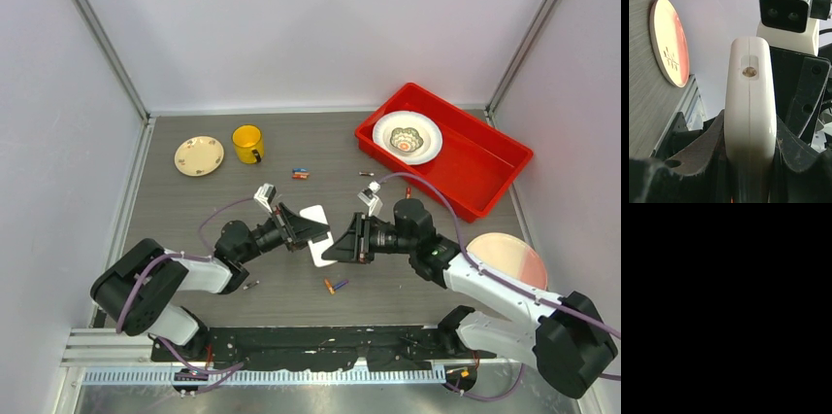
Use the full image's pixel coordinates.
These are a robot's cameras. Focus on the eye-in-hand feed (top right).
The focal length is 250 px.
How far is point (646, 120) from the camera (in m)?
0.424
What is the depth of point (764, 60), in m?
0.099
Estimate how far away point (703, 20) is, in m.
0.707
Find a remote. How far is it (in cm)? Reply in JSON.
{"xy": [749, 103], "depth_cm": 8.3}
